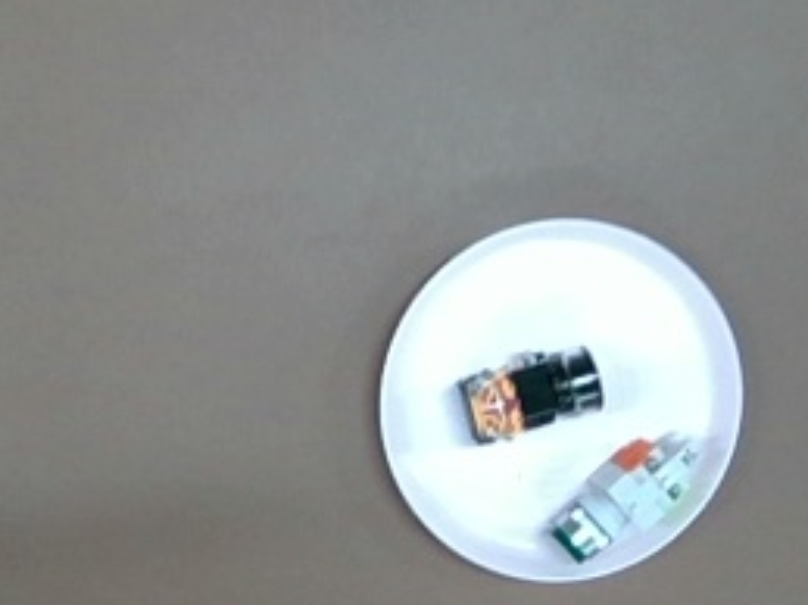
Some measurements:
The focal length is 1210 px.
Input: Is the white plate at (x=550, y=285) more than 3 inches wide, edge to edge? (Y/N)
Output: Y
